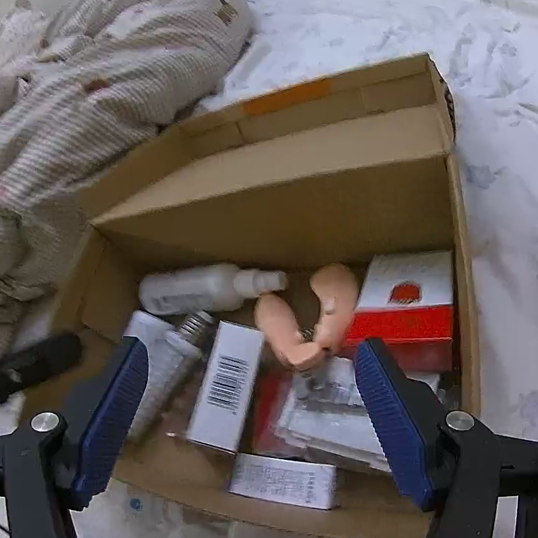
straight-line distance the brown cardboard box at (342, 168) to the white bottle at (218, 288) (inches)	5
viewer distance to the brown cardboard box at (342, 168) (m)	0.21
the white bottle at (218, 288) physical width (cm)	4
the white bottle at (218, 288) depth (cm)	30
